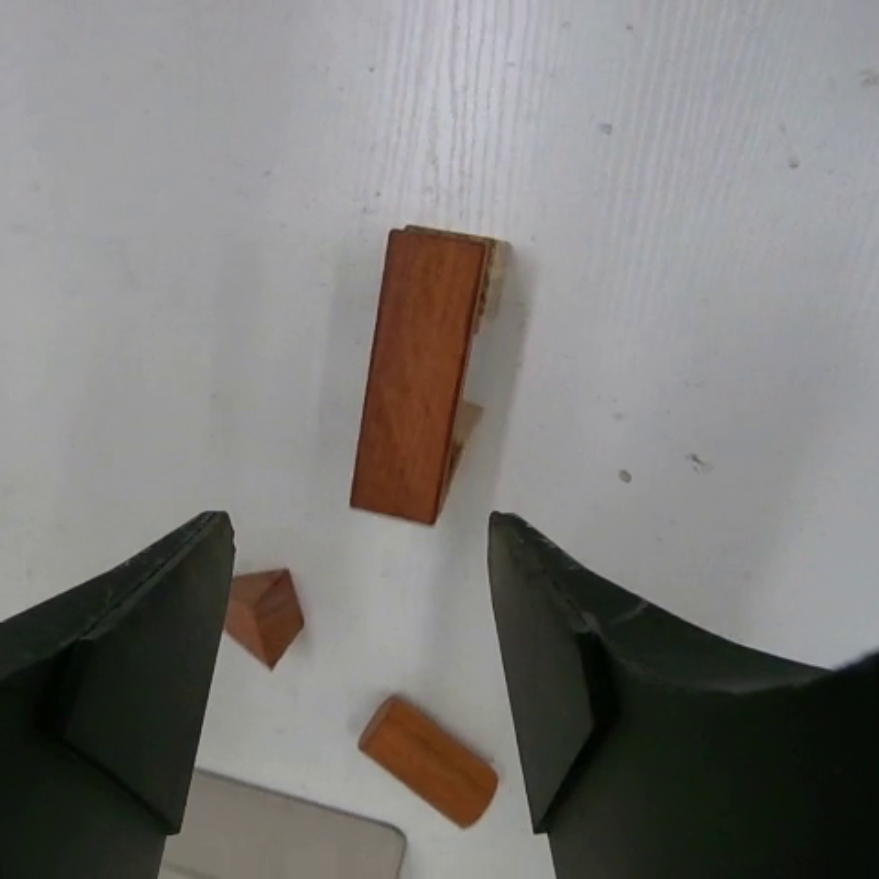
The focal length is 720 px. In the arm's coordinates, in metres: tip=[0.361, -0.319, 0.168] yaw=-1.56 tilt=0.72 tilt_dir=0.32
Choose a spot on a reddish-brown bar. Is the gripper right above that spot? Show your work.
Reddish-brown bar: pixel (422, 376)
Going straight down, the gripper lands at: (428, 450)
Error right in the image: about -0.002 m
Error up in the image: about 0.023 m
Image right, in the arm's axes = (cos(yaw), sin(yaw)) = (cos(-1.56), sin(-1.56)) = (0.011, -1.000)
Image up, in the arm's axes = (-sin(yaw), cos(yaw)) = (1.000, 0.011)
Move = error right * image right + error up * image up = -0.002 * (0.011, -1.000) + 0.023 * (1.000, 0.011) = (0.023, 0.002) m
New position = tip + move = (0.361, -0.319) + (0.023, 0.002) = (0.384, -0.317) m
Distance to move = sqrt(0.023^2 + 0.002^2) = 0.023 m
Lined up (within 0.02 m)? 0.023 >= 0.02, so no
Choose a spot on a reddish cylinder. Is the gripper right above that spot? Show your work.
Reddish cylinder: pixel (431, 760)
Going straight down, the gripper lands at: (428, 450)
Error right in the image: about -0.011 m
Error up in the image: about -0.152 m
Image right, in the arm's axes = (cos(yaw), sin(yaw)) = (cos(-1.56), sin(-1.56)) = (0.011, -1.000)
Image up, in the arm's axes = (-sin(yaw), cos(yaw)) = (1.000, 0.011)
Move = error right * image right + error up * image up = -0.011 * (0.011, -1.000) + (-0.152) * (1.000, 0.011) = (-0.152, 0.009) m
New position = tip + move = (0.361, -0.319) + (-0.152, 0.009) = (0.209, -0.310) m
Distance to move = sqrt((-0.152)^2 + 0.009^2) = 0.152 m
Lined up (within 0.02 m)? 0.152 >= 0.02, so no
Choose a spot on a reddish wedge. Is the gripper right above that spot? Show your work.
Reddish wedge: pixel (264, 612)
Going straight down, the gripper lands at: (428, 450)
Error right in the image: about -0.081 m
Error up in the image: about -0.085 m
Image right, in the arm's axes = (cos(yaw), sin(yaw)) = (cos(-1.56), sin(-1.56)) = (0.011, -1.000)
Image up, in the arm's axes = (-sin(yaw), cos(yaw)) = (1.000, 0.011)
Move = error right * image right + error up * image up = -0.081 * (0.011, -1.000) + (-0.085) * (1.000, 0.011) = (-0.086, 0.080) m
New position = tip + move = (0.361, -0.319) + (-0.086, 0.080) = (0.275, -0.239) m
Distance to move = sqrt((-0.086)^2 + 0.080^2) = 0.117 m
Lined up (within 0.02 m)? 0.117 >= 0.02, so no
